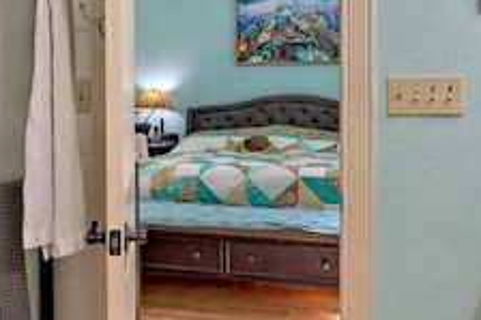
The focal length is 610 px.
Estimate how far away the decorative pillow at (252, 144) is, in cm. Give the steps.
Opposite edges: (225, 145), (273, 144)
Real size ≈ 38.5 cm
Size in the image = √((273 − 225)² + (145 − 144)²) = 48 px
Distance from the camera = focal length × real size ÷ size in the image = 610 × 38.5 ÷ 48 = 489.3 cm
